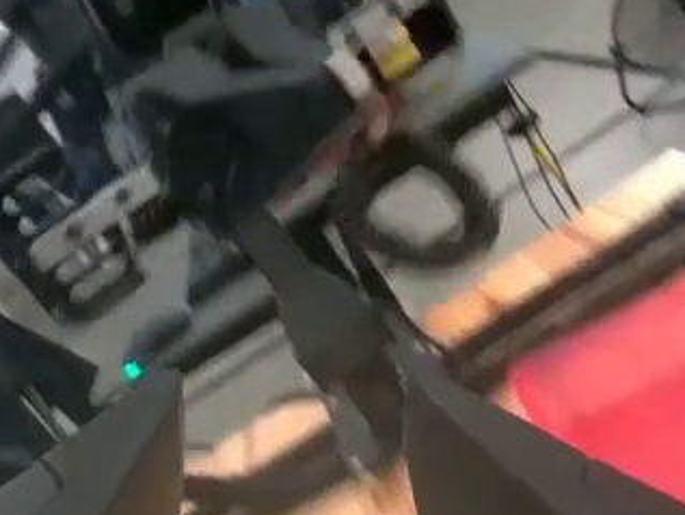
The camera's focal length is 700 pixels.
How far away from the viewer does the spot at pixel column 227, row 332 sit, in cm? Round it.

98 centimeters

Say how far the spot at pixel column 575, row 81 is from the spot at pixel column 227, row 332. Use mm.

2838 millimeters

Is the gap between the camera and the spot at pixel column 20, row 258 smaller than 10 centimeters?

no

